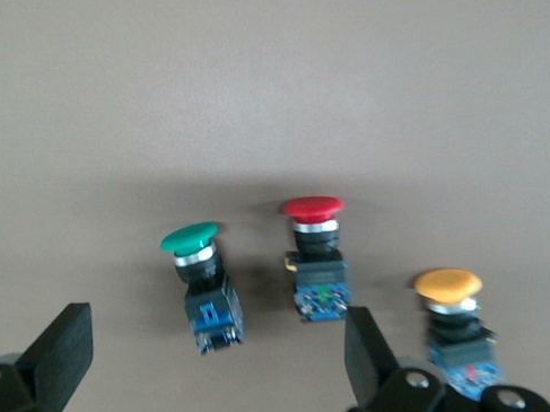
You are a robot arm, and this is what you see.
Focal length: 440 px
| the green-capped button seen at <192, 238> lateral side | left |
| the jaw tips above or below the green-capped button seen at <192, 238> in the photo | below |
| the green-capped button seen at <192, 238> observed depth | 273 mm |
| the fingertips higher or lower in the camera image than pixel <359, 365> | higher |
